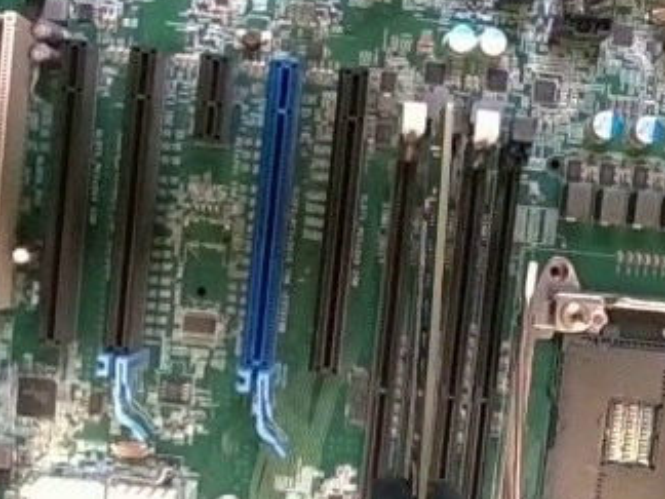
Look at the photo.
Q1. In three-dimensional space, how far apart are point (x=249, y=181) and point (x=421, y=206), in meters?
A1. Roughly 0.052 m in a straight line.

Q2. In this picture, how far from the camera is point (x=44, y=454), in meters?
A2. 0.245 m from the camera.

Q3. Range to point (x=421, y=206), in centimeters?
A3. The depth is 24.1 cm.

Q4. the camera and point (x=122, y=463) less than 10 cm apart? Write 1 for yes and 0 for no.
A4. 0

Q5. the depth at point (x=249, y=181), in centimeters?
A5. It's about 24.3 cm away.

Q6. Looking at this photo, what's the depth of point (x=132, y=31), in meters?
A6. 0.242 m from the camera.

